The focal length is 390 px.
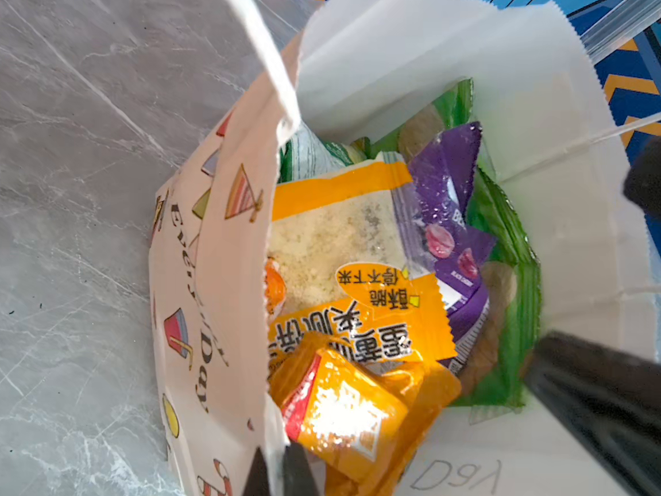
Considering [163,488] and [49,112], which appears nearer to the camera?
[163,488]

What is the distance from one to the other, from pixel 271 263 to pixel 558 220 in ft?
0.496

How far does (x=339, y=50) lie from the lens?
0.150 meters

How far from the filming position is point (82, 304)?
0.298m

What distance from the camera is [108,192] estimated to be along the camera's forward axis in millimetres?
331

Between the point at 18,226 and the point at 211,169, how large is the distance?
0.853 feet

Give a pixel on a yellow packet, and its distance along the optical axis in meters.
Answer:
[339,241], 0.154 meters

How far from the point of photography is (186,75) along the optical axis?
0.400 metres

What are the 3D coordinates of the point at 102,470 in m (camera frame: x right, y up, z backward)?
(-0.174, -0.157, -0.274)

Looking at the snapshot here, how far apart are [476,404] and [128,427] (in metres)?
0.254

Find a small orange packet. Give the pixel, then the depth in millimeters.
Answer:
(345,415), 136 millimeters

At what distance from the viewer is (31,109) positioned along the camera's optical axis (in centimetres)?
32.1

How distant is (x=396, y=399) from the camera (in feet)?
0.466

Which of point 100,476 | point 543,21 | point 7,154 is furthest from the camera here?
point 7,154

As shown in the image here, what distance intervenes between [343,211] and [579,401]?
0.097 m

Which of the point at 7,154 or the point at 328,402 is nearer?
the point at 328,402

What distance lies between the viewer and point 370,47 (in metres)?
0.158

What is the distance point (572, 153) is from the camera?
209mm

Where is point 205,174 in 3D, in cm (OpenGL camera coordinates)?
(-5.2, 2.8, -15.2)
